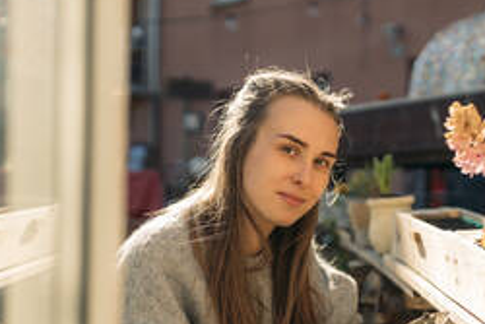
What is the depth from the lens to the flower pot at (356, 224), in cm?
316.8
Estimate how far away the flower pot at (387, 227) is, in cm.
281.4
